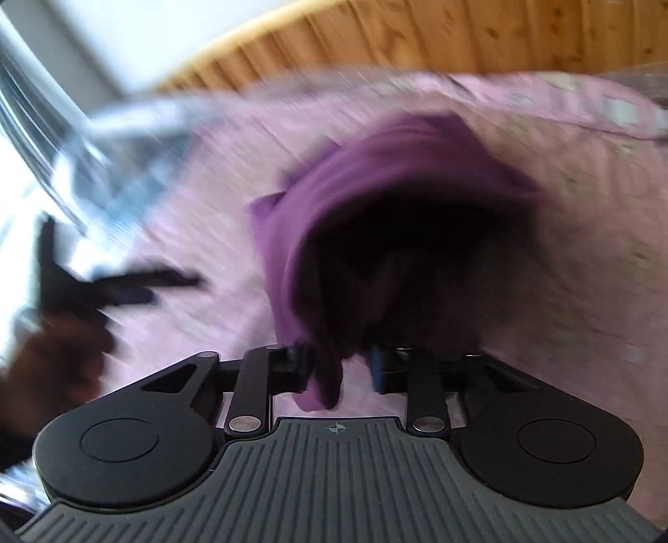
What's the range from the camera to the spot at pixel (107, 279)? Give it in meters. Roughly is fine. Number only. 0.18
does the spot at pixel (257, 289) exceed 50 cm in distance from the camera No.
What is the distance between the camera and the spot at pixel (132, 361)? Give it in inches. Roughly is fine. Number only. 14
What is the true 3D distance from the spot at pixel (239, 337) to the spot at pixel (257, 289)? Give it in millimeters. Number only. 55
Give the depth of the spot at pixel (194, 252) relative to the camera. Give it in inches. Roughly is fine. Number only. 16
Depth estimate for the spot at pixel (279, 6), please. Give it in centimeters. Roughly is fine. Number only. 37
